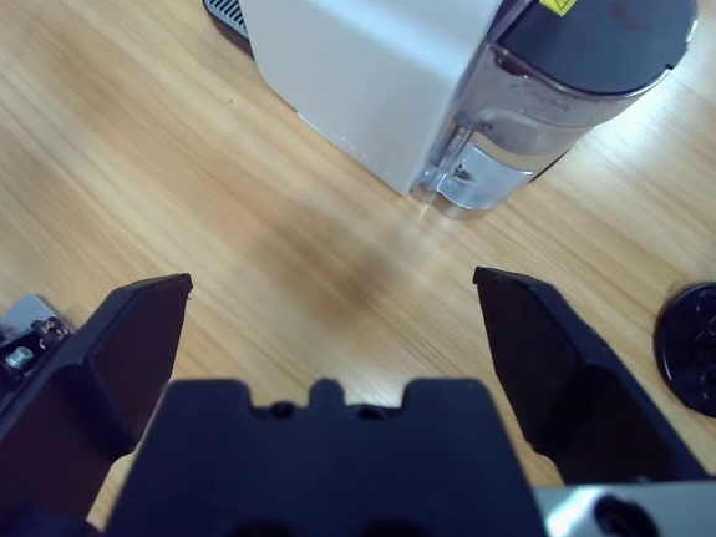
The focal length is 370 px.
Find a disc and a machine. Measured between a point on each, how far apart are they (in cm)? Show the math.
Disc: at (691, 349), depth: about 29.2 cm
Machine: at (379, 59), depth: about 20.7 cm
Difference across the image: about 31.9 cm
Depth difference = 29.2 - 20.7 = 8.5 cm
Distance = sqrt(difference across the image^2 + depth difference^2) = sqrt(31.9^2 + 8.5^2) = 33.0 cm
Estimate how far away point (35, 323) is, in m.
0.27
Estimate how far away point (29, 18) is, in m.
0.36
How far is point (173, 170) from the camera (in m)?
0.33
